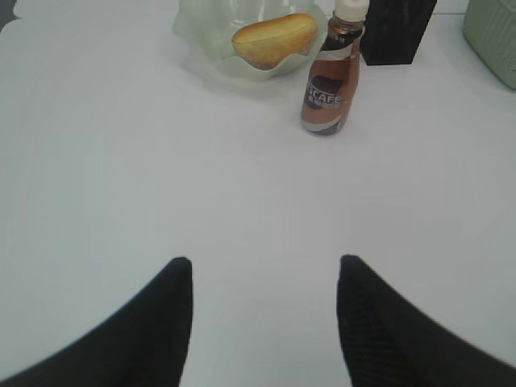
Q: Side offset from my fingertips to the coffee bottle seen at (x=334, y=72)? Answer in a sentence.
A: The arm's lateral step to align the jaws with the coffee bottle seen at (x=334, y=72) is 3.0 in to the right.
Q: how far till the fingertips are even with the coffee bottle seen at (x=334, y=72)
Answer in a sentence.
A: Moving straight along its axis, the tool tip reaches the level of the coffee bottle seen at (x=334, y=72) after 13.5 in.
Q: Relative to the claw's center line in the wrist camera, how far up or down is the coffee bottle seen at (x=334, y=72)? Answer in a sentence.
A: The up/down move of the end effector in its own frame that lines it up with the coffee bottle seen at (x=334, y=72) is 1.1 in up.
